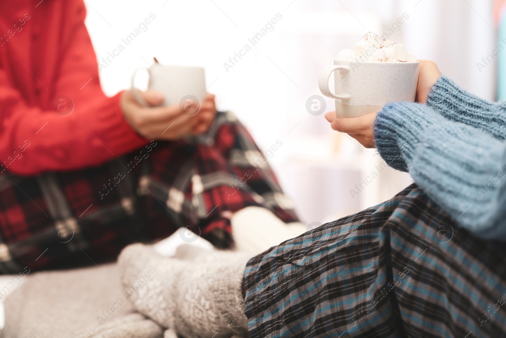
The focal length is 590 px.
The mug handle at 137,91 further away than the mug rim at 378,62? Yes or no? Yes
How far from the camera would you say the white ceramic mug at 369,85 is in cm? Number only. 71
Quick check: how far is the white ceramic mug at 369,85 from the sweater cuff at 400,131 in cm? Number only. 9
